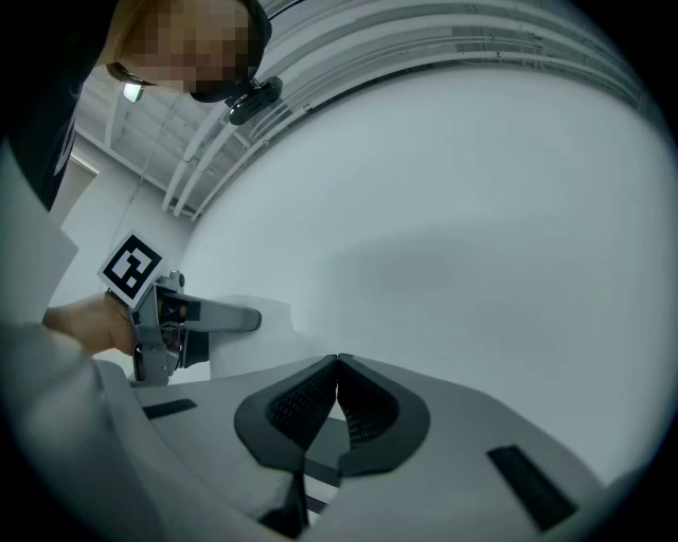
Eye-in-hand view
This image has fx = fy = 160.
Please compare point x=453, y=332 and point x=259, y=253 and say which is nearer to the camera. -> point x=453, y=332
Which of point x=395, y=256 and point x=410, y=144 is the camera farther from? -> point x=410, y=144
Of the two, point x=305, y=133 and point x=380, y=195, which is closest to the camera? -> point x=380, y=195
What distance separates point x=293, y=309 from the camera? Round it. -> 0.30 m
Work out how far point x=453, y=332 is from point x=259, y=253. Round it. -> 0.48 m
